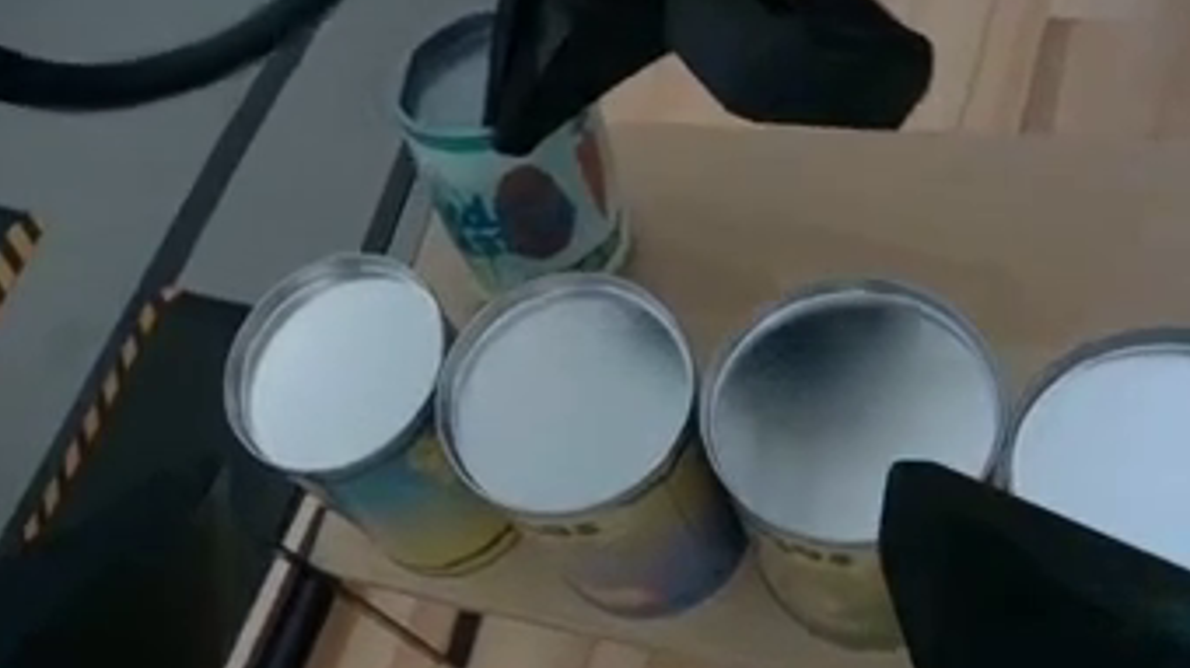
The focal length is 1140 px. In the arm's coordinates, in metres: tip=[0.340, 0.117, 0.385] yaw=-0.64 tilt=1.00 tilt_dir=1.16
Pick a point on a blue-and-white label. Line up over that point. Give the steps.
Blue-and-white label: at (526, 204)
Going straight down, the gripper lands: below the picture
Offset right in the picture ≈ -0.056 m
Offset up in the picture ≈ 0.195 m
Picture right, in the arm's axes = (cos(yaw), sin(yaw)) = (cos(-0.64), sin(-0.64)) = (0.802, -0.597)
Picture up, in the arm's axes = (-sin(yaw), cos(yaw)) = (0.597, 0.802)
Move = offset right × picture right + offset up × picture up = -0.056 × (0.802, -0.597) + 0.195 × (0.597, 0.802) = (0.072, 0.190) m
Target = tip + move = (0.340, 0.117) + (0.072, 0.190) = (0.412, 0.307) m
Length of the move = √(0.072² + 0.190²) = 0.203 m
Lined up to begin with (within 0.02 m)? 0.203 ≥ 0.02, so no
